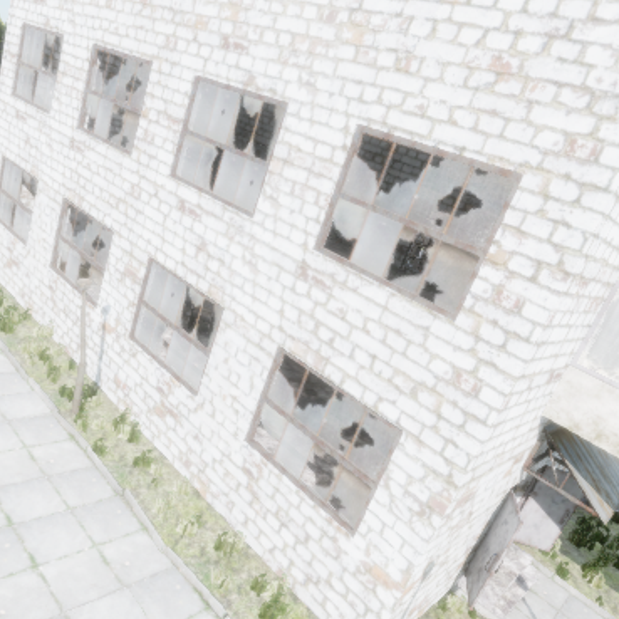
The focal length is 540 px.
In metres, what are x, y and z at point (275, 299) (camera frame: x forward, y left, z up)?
(9.88, 0.62, 0.15)

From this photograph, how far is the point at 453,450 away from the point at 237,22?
8773 mm

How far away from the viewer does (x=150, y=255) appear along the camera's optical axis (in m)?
12.4

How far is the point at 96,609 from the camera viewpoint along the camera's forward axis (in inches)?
306

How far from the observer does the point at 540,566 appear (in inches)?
507

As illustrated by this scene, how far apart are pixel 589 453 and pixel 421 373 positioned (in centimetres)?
541

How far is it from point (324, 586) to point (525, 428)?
4397 mm

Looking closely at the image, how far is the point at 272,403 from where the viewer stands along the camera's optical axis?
9.95 m

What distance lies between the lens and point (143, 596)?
8.31 metres

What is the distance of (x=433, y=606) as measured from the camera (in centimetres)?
1042

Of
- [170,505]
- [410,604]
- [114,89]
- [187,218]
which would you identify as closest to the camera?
[410,604]

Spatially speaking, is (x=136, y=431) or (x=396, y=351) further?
(x=136, y=431)

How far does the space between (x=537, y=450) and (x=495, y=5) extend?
7.95 m

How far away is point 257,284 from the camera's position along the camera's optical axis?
10.2 m

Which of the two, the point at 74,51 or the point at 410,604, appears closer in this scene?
the point at 410,604

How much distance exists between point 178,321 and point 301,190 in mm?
10798

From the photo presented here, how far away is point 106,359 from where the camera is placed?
1358 cm

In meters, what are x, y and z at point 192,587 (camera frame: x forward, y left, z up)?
(8.81, 2.01, -4.77)

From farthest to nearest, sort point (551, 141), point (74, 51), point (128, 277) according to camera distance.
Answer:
1. point (74, 51)
2. point (128, 277)
3. point (551, 141)

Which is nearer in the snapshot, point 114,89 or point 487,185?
point 487,185

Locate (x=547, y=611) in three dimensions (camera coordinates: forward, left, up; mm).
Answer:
(11517, -5242, -6683)

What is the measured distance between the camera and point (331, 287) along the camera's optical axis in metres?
9.08

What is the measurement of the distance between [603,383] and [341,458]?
4.46 m
